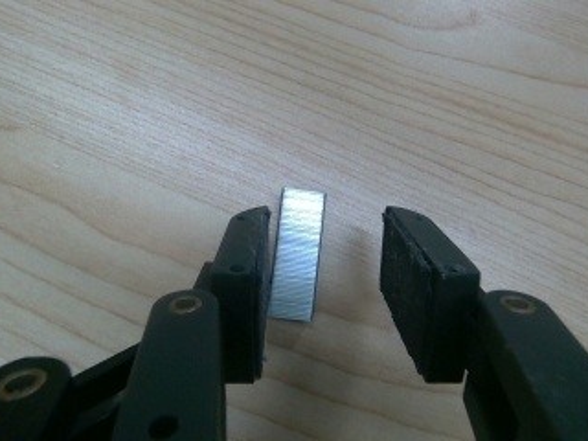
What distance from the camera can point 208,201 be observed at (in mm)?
118

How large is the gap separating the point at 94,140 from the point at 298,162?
62 mm

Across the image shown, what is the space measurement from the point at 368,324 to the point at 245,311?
0.056 m

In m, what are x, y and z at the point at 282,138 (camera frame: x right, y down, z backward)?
(-0.004, -0.025, -0.123)

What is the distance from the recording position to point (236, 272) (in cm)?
6.9

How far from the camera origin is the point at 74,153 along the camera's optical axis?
0.119 m

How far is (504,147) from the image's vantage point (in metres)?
0.126

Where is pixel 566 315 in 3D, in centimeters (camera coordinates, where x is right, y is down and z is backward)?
(8.2, 2.8, -11.9)

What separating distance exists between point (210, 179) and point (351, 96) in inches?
2.02

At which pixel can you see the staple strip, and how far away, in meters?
(298, 254), 0.095 meters

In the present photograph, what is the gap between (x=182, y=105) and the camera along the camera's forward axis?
0.123 metres

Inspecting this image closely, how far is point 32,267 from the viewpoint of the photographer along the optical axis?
0.113 metres

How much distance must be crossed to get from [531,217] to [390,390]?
68 millimetres

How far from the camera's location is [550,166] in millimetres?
126

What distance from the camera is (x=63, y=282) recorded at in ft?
0.370
